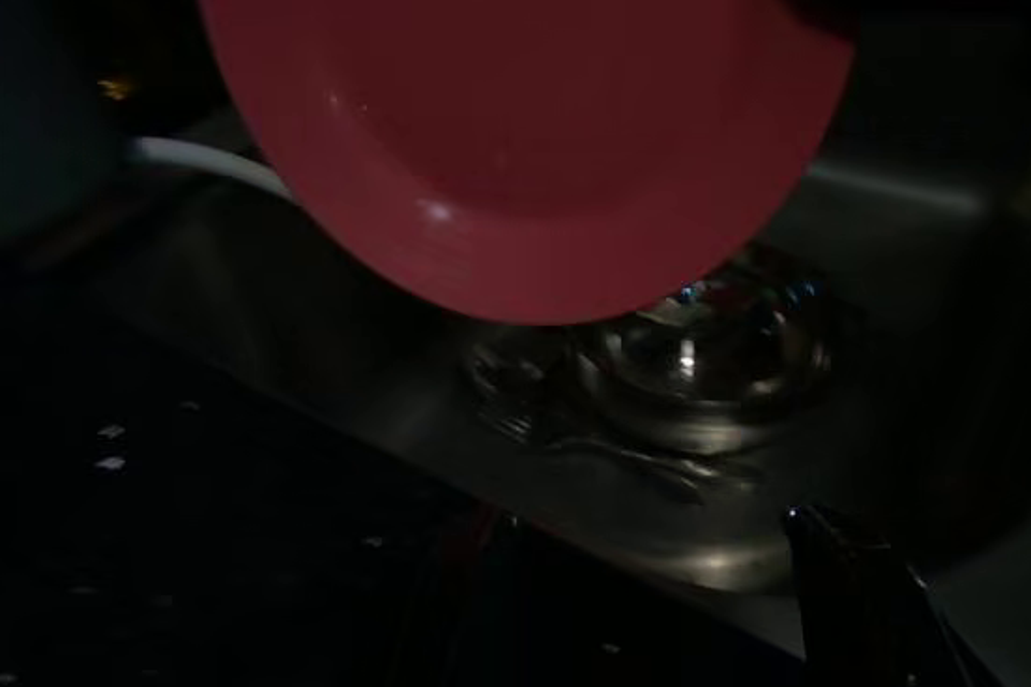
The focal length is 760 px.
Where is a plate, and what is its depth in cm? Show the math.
Position in the image: (536, 160)
Edge pixels: (270, 160), (809, 160)
Size in the image = 809 - 270 = 539 px
Physical size: about 16.8 cm
Depth = focal length * physical size / size in the image = 760 * 16.8 / 539 = 23.7 cm
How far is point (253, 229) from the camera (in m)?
0.355
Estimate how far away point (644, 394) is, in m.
0.443
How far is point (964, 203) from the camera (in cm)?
54.2
